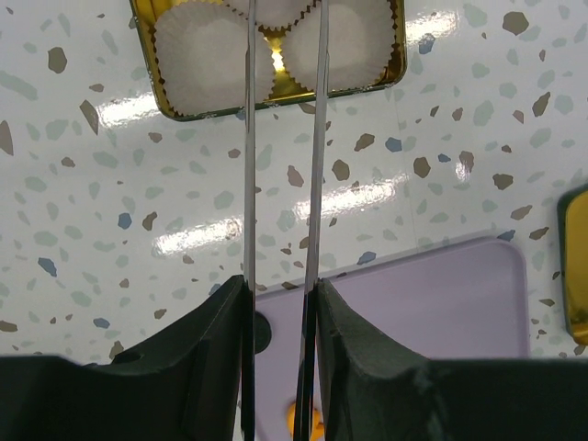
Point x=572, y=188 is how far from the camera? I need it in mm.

327 millimeters

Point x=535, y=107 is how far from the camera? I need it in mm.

301 millimeters

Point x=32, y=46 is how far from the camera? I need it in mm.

270 millimeters

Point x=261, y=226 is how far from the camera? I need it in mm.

326 millimeters

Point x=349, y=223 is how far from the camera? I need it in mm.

329 millimeters

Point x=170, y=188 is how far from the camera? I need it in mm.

311 millimeters

